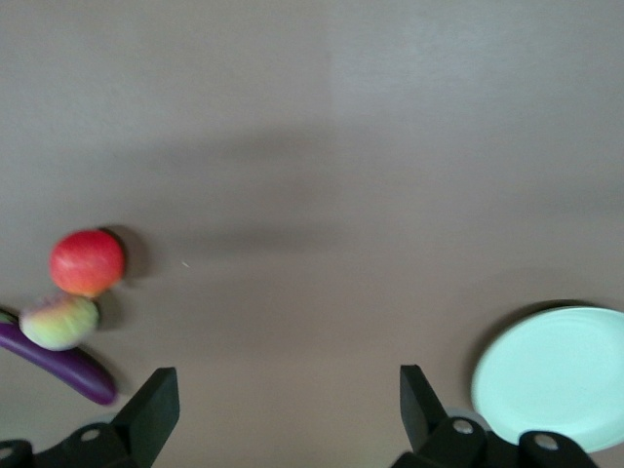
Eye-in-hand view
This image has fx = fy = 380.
If I'm looking through this camera, how far away is the round red pomegranate (centimetres)? Answer in JSON.
Answer:
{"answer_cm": 42.6}
sideways move needed to align with the round red pomegranate (centimetres)? Answer in JSON. Use signs: + is right.
Answer:
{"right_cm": -24.4}
